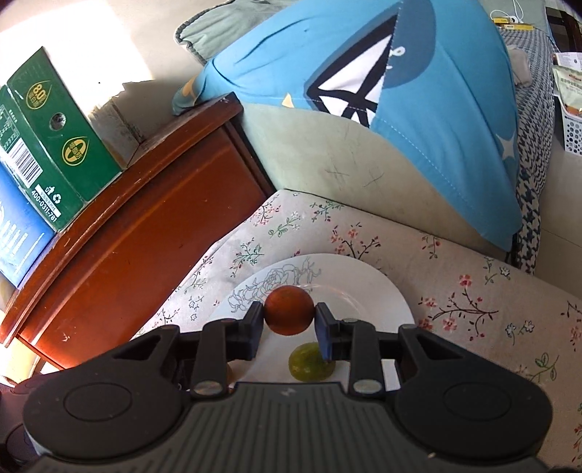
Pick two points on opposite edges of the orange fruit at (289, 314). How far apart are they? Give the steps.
Physical span ≈ 2.6 cm
Edge pixels: (289, 285), (289, 335)
Apparent span = 335 − 285 = 50 px
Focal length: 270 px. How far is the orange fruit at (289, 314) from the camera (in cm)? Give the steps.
Distance = focal length × physical span / apparent span = 270 × 2.6 / 50 = 14.0 cm
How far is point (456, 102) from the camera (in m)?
0.116
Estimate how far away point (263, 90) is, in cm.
24.1
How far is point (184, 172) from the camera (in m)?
0.316
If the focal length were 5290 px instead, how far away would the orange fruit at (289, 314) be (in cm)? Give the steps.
Distance = focal length × physical span / apparent span = 5290 × 2.6 / 50 = 275.1 cm
